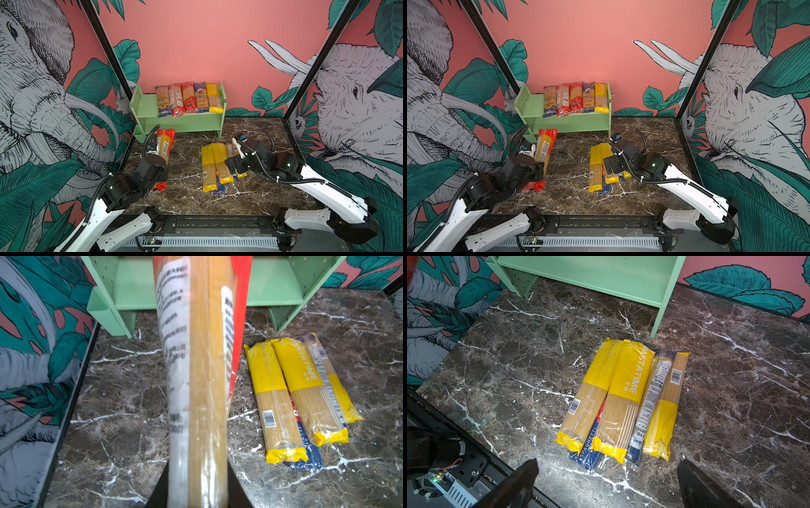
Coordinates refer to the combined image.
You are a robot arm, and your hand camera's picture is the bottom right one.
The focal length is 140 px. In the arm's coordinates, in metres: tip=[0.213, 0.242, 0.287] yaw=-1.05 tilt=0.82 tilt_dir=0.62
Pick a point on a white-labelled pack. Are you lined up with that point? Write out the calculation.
White-labelled pack: at (652, 398)
Spot straight below the gripper: (616, 449)
Offset right in the picture ≈ 0.086 m
Offset up in the picture ≈ 0.103 m
Picture right, in the arm's axes = (cos(yaw), sin(yaw)) = (cos(-1.05), sin(-1.05)) = (0.498, -0.867)
Picture up, in the arm's axes = (-sin(yaw), cos(yaw)) = (0.867, 0.498)
Move = offset right * picture right + offset up * picture up = 0.086 * (0.498, -0.867) + 0.103 * (0.867, 0.498) = (0.132, -0.023) m
Target = tip + move = (0.213, 0.242) + (0.132, -0.023) = (0.345, 0.219) m
Length of the move = sqrt(0.132^2 + (-0.023)^2) = 0.134 m
Lined up (within 0.02 m)? 0.134 >= 0.02, so no
